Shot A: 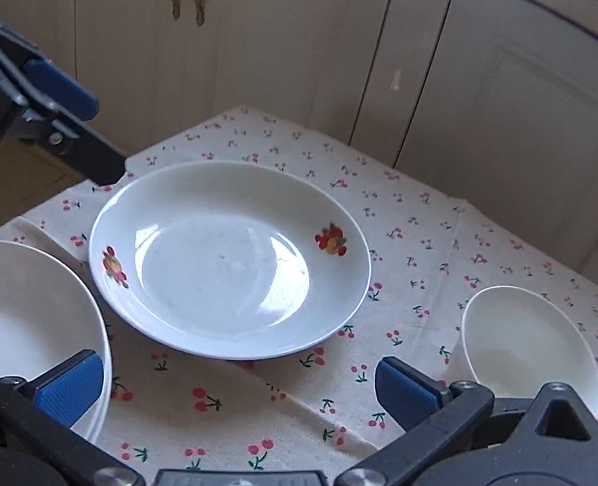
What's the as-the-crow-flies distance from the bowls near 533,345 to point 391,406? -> 0.188 m
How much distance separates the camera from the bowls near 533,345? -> 0.249 m
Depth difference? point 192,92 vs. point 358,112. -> 0.133 m
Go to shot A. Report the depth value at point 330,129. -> 0.718 m
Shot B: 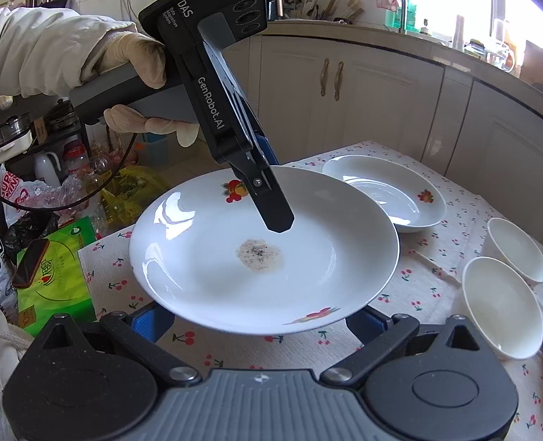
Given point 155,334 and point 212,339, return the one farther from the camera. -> point 212,339
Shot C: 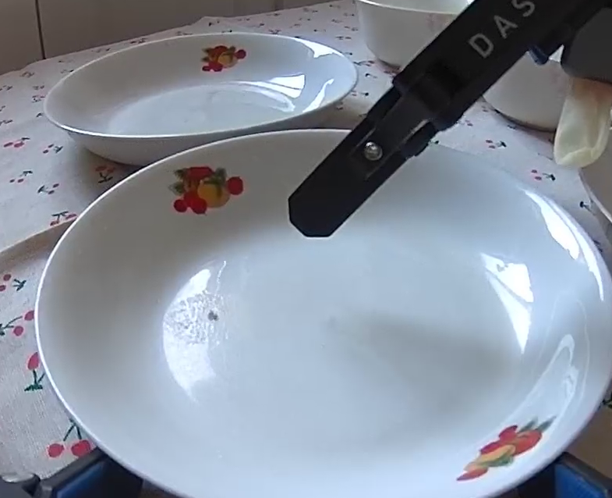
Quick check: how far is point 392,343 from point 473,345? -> 0.026 m
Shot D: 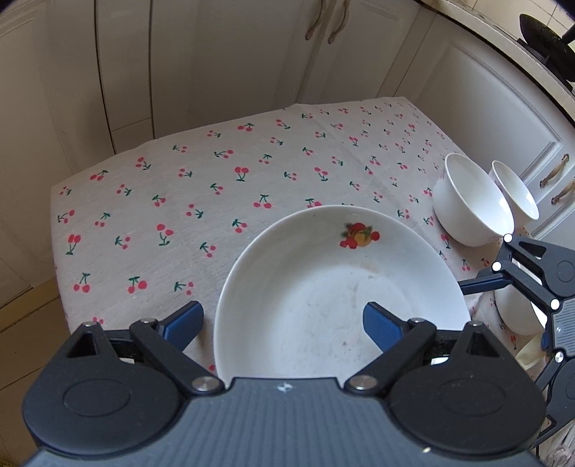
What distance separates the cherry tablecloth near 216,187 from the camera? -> 0.208 m
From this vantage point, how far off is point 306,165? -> 0.247 m
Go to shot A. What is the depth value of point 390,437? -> 0.214 m
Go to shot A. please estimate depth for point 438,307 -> 0.303 m
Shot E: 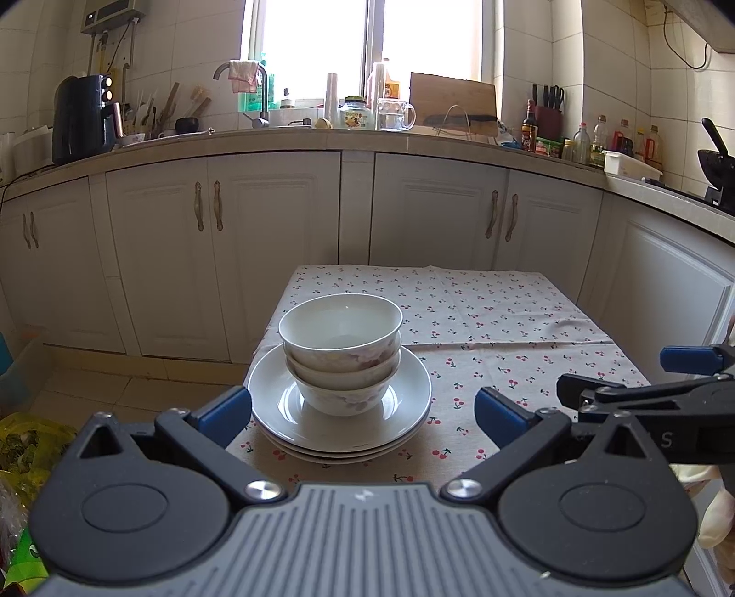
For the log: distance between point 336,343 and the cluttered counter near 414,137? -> 0.640 m
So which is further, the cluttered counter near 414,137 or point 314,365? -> the cluttered counter near 414,137
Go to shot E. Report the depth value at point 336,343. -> 0.337 m
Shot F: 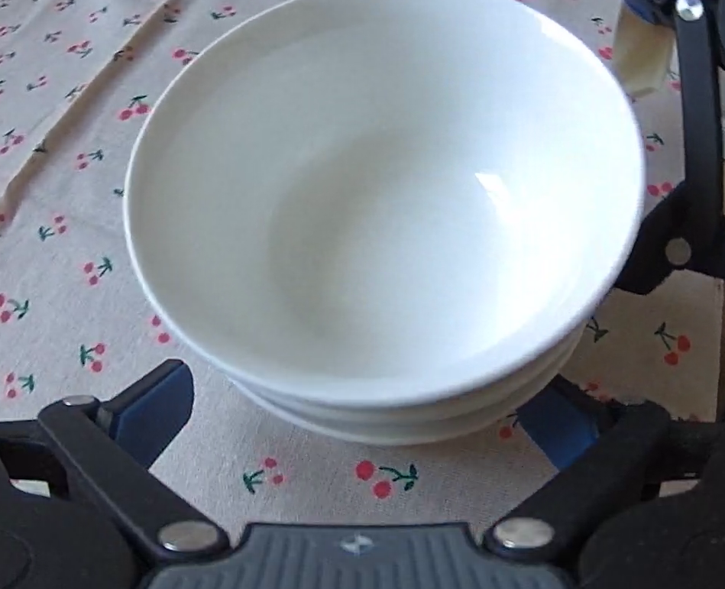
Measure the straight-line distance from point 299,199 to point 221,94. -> 0.034 m
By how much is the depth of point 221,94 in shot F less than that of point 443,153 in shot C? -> 0.084 m
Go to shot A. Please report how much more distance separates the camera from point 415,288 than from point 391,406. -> 0.194 m
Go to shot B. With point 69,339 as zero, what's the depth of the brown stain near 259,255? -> 0.112 m
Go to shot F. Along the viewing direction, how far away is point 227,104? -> 0.134 m
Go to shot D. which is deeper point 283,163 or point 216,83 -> point 216,83
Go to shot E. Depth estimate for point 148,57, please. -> 0.955 m
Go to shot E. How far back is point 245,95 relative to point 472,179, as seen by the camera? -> 0.245 m
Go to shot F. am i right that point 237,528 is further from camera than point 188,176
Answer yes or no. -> yes
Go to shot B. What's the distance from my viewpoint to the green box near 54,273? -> 0.451 m
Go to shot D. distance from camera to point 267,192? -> 0.218 m
